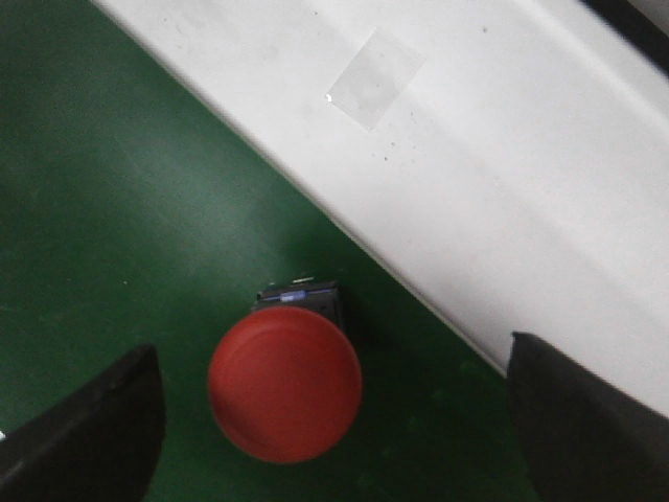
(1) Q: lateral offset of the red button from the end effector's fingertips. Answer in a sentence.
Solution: The horizontal offset in the image from the tool tip to the red button is 0.5 inches to the left.
